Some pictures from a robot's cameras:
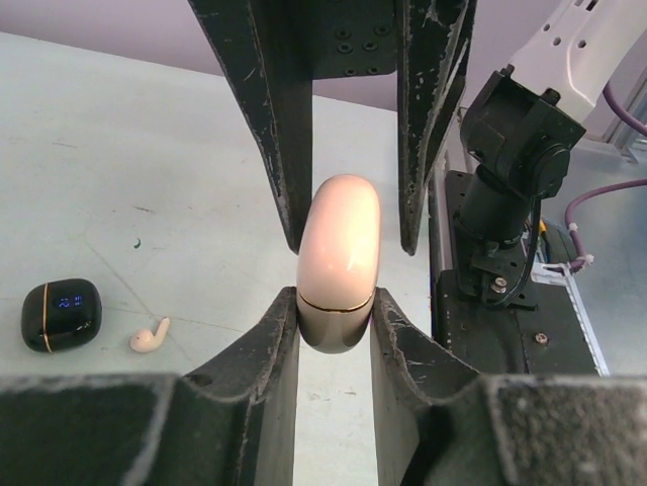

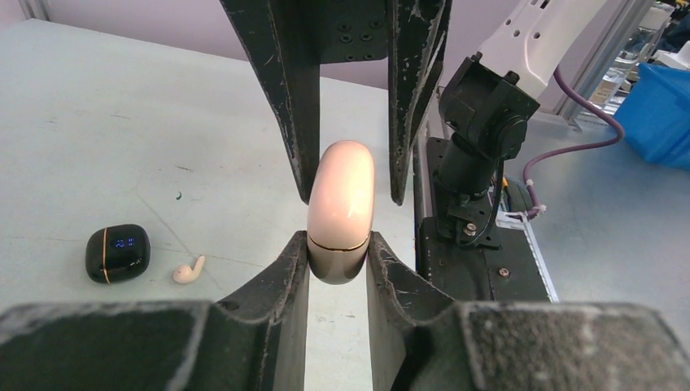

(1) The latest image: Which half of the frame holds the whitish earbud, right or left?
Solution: Left.
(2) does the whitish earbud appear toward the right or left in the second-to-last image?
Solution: Left.
